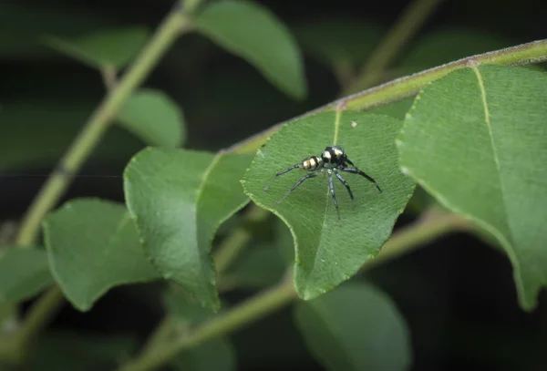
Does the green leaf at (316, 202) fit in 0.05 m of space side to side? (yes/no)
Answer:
yes
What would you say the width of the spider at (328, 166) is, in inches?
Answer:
Approximately 0.6 in.
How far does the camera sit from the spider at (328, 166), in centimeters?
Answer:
The depth is 16.1 cm.
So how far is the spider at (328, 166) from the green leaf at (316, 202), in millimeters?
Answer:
Around 12 mm, point to point.
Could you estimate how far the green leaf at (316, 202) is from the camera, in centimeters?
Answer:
The green leaf at (316, 202) sits about 15.1 cm away.
